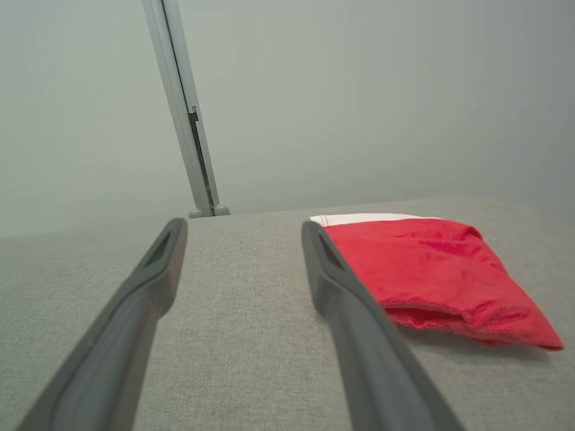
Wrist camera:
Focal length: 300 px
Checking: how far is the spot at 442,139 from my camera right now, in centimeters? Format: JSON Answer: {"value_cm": 69.3}
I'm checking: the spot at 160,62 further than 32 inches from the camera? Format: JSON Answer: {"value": false}
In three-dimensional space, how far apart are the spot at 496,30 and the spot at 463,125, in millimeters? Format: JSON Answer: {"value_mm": 182}
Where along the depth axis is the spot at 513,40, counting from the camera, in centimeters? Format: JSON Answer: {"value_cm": 59.8}
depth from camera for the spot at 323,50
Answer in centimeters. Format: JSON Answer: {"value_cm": 60.4}
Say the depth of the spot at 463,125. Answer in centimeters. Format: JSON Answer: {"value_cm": 67.8}
